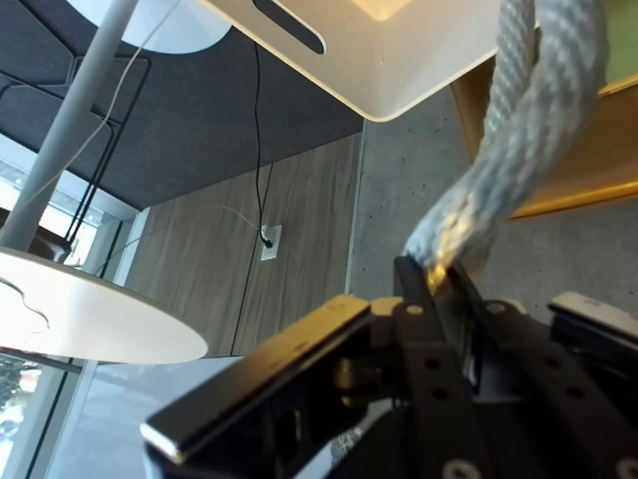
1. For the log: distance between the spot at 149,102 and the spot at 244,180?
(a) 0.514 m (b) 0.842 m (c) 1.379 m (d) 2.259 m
(a)
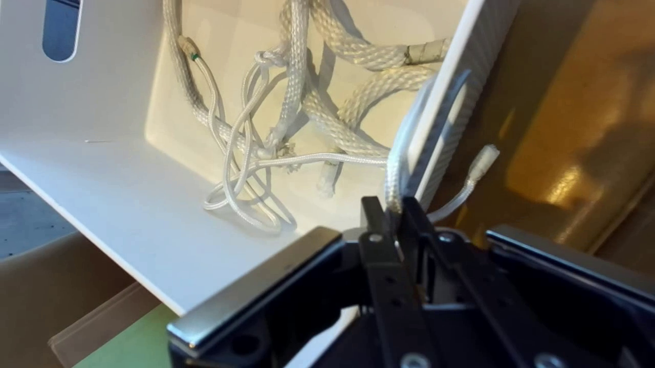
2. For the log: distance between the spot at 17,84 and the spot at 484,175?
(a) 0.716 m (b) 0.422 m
(b)
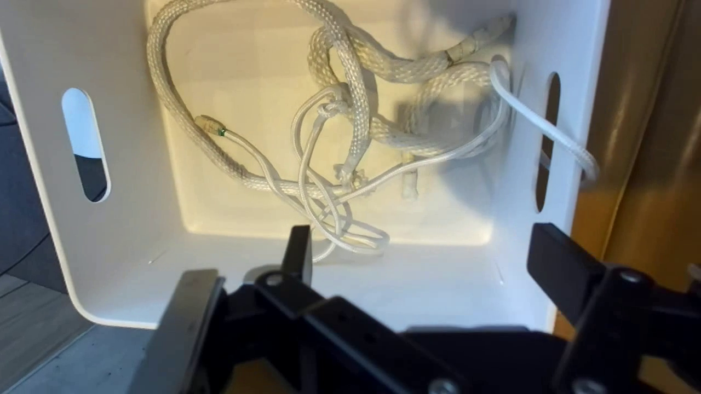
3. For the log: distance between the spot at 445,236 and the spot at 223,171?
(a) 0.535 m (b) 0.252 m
(b)
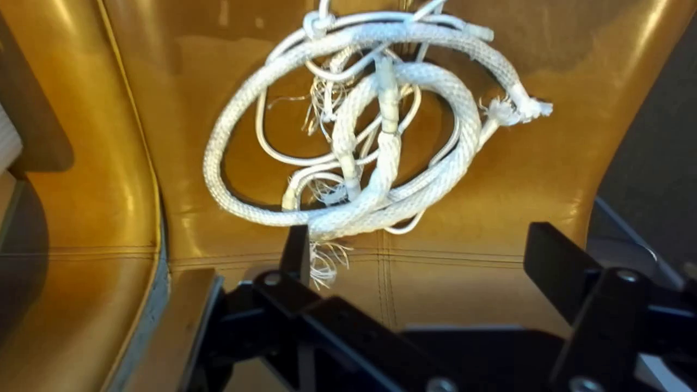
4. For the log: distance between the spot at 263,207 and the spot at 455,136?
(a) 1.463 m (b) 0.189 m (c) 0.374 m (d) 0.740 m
(b)
